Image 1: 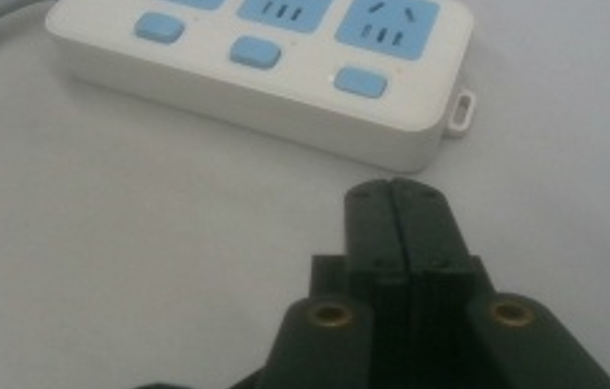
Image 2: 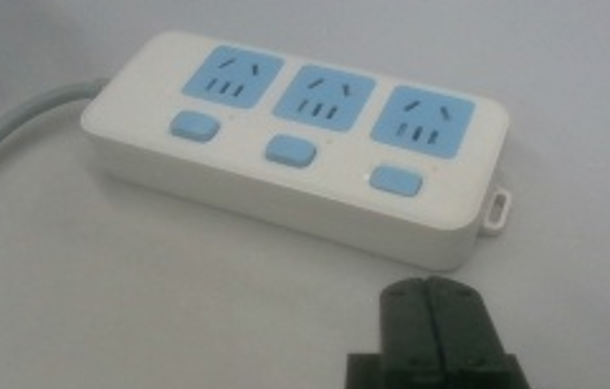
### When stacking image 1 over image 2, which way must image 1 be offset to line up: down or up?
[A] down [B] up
A

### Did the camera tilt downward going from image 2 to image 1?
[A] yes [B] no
A

